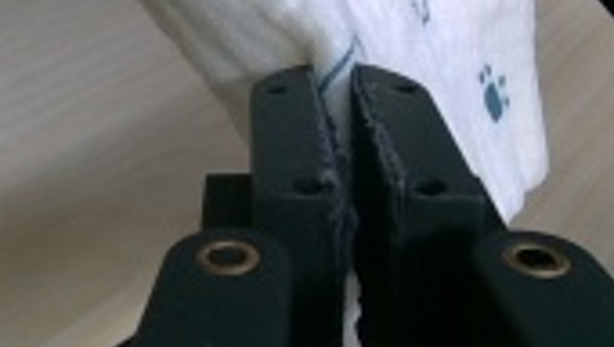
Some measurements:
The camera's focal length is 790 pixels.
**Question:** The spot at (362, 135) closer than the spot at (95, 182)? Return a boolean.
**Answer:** true

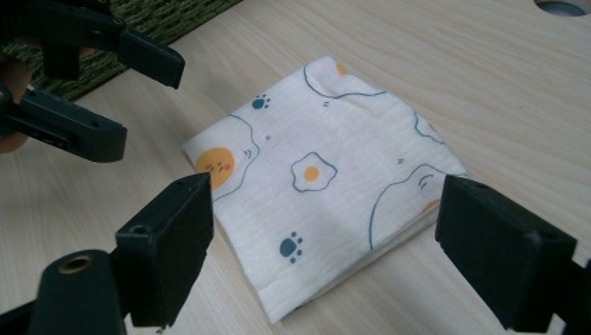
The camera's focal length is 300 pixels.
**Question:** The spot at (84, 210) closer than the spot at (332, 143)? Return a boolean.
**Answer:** false

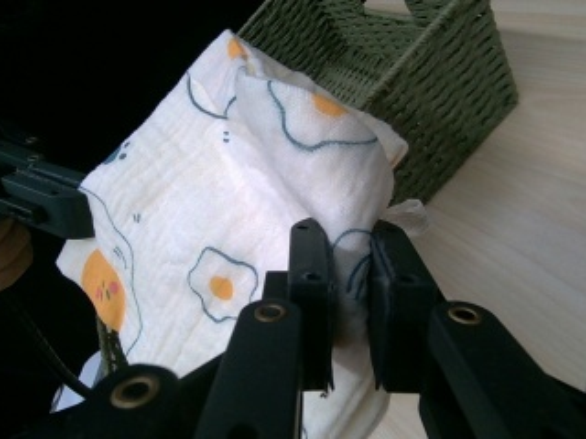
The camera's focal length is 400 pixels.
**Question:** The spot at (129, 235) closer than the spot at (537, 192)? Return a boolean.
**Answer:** true

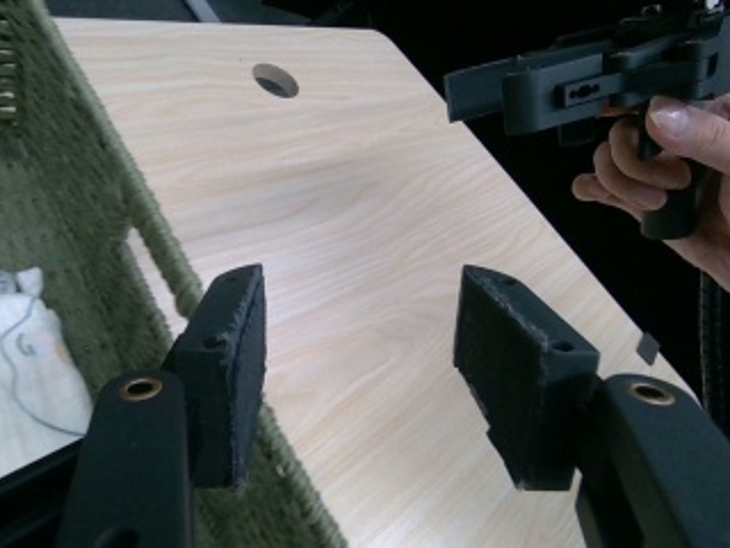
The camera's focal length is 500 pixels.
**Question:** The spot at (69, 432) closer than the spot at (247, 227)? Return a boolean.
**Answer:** true

